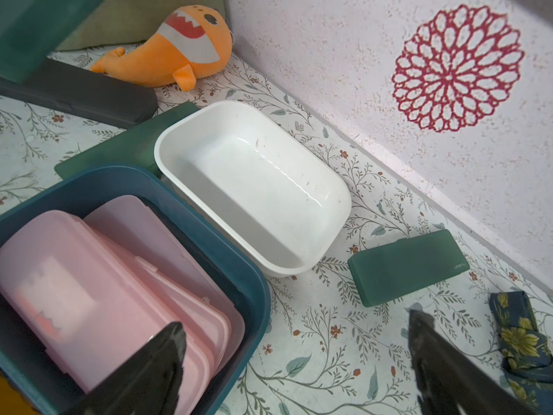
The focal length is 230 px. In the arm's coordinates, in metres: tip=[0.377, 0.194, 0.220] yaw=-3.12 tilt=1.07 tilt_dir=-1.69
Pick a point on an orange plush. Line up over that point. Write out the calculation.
Orange plush: at (179, 47)
Going straight down, the gripper lands at: (251, 357)
Offset right in the image ≈ -0.172 m
Offset up in the image ≈ 0.395 m
Image right, in the arm's axes = (cos(yaw), sin(yaw)) = (cos(-3.12), sin(-3.12)) = (-1.000, -0.022)
Image up, in the arm's axes = (-sin(yaw), cos(yaw)) = (0.022, -1.000)
Move = offset right × image right + offset up × image up = -0.172 × (-1.000, -0.022) + 0.395 × (0.022, -1.000) = (0.181, -0.391) m
New position = tip + move = (0.377, 0.194) + (0.181, -0.391) = (0.558, -0.197) m
Length of the move = √(0.181² + (-0.391)²) = 0.431 m
Lined up before the move (within 0.02 m)? 0.431 ≥ 0.02, so no
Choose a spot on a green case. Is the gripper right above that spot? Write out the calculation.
Green case: at (406, 266)
Going straight down, the gripper lands at: (251, 357)
Offset right in the image ≈ 0.215 m
Offset up in the image ≈ 0.111 m
Image right, in the arm's axes = (cos(yaw), sin(yaw)) = (cos(-3.12), sin(-3.12)) = (-1.000, -0.022)
Image up, in the arm's axes = (-sin(yaw), cos(yaw)) = (0.022, -1.000)
Move = offset right × image right + offset up × image up = 0.215 × (-1.000, -0.022) + 0.111 × (0.022, -1.000) = (-0.213, -0.116) m
New position = tip + move = (0.377, 0.194) + (-0.213, -0.116) = (0.164, 0.078) m
Length of the move = √((-0.213)² + (-0.116)²) = 0.243 m
Lined up (within 0.02 m)? 0.243 ≥ 0.02, so no
